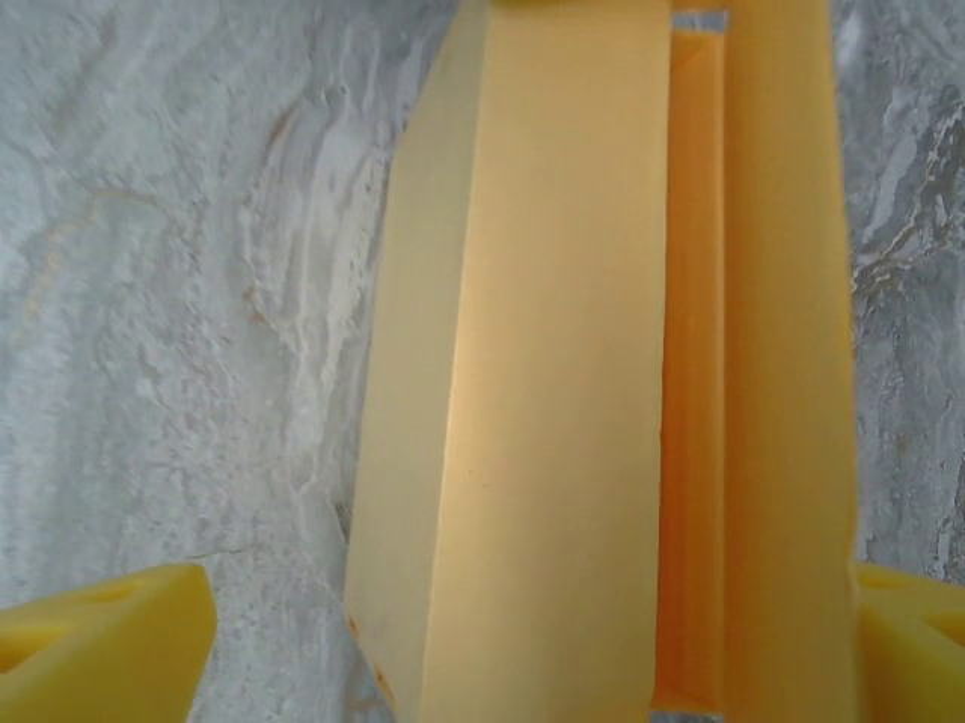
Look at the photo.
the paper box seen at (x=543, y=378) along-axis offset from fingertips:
0.019 m.
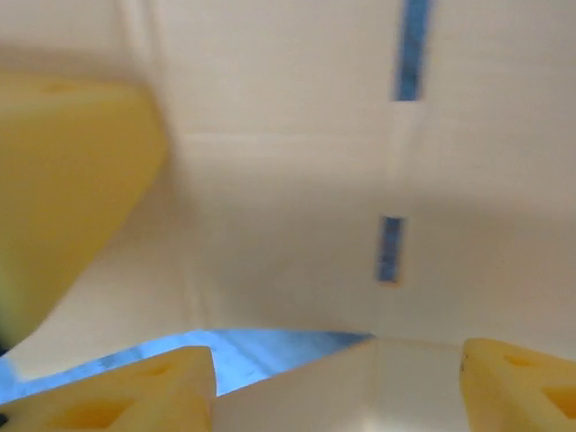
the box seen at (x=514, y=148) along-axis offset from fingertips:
0.015 m.
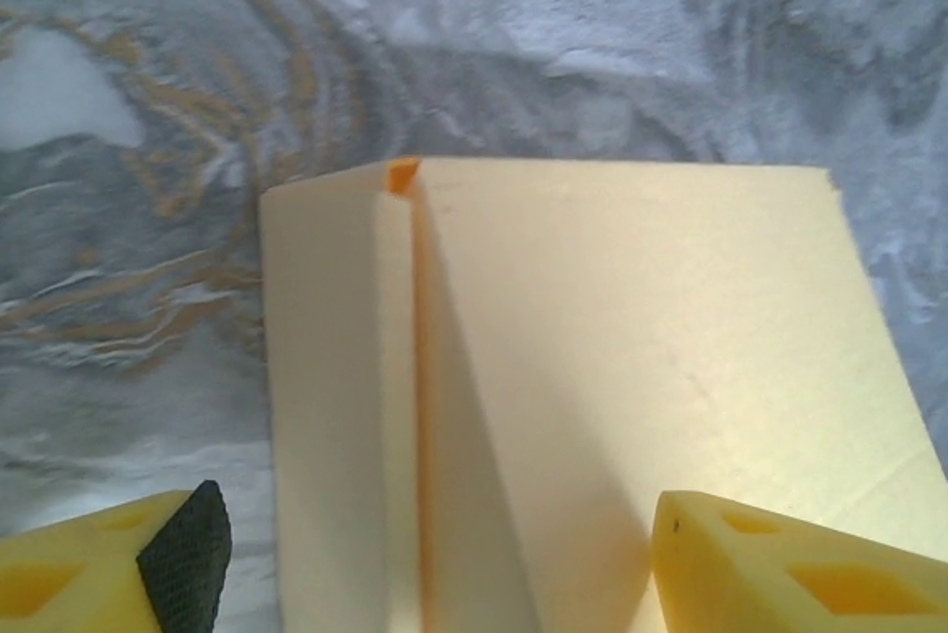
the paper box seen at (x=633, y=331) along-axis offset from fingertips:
0.022 m.
